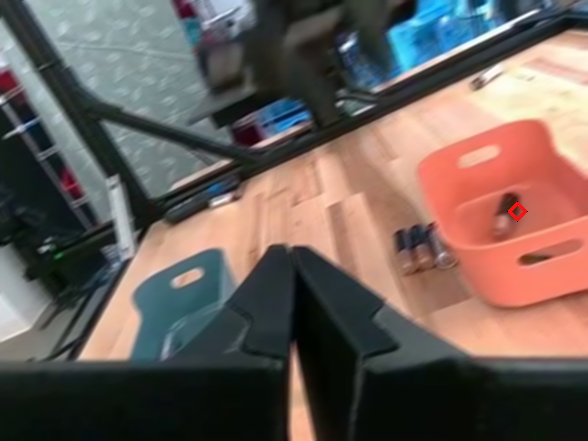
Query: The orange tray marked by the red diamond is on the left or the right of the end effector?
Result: Right
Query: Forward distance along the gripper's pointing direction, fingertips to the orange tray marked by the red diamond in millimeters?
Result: 240mm
